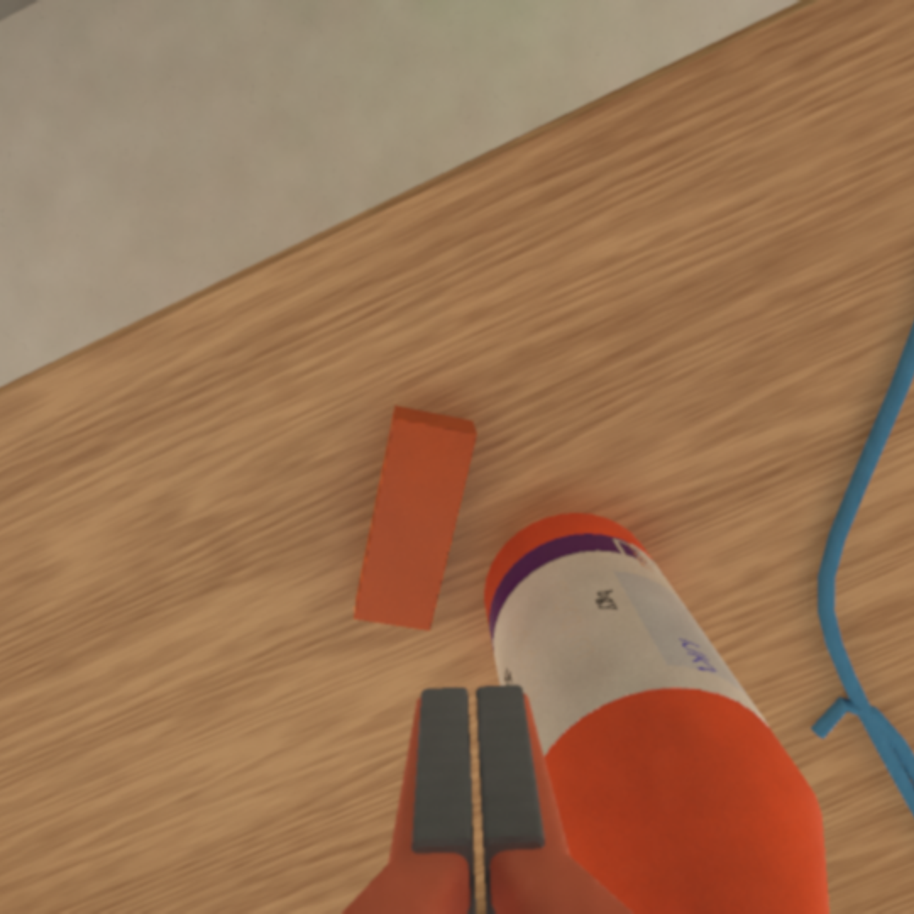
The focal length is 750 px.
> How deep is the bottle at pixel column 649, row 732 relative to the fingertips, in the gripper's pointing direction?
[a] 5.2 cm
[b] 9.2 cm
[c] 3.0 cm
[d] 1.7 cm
d
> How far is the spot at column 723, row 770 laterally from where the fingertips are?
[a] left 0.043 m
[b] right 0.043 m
b
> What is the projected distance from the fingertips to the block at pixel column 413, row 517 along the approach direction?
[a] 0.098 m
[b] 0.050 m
a
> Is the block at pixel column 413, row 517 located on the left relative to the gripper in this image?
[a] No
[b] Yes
b
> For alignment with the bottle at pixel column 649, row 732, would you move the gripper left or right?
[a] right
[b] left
a
